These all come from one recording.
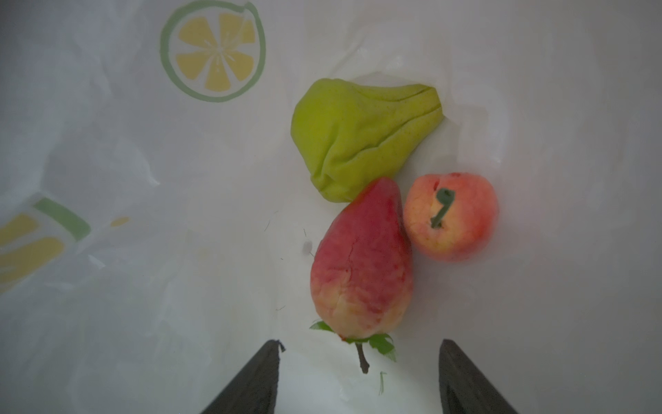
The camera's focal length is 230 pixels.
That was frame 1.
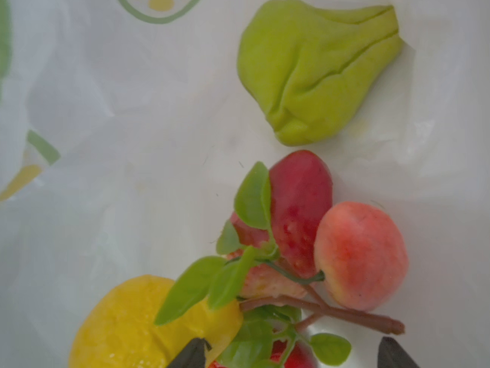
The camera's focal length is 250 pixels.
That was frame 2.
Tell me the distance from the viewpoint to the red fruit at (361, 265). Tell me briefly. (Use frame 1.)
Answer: Roughly 99 millimetres from the viewpoint.
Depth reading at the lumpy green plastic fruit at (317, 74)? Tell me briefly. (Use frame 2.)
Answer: 124 millimetres from the camera.
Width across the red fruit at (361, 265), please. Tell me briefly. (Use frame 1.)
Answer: It measures about 49 millimetres.
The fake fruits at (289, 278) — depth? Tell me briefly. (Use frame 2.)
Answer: Roughly 114 millimetres.
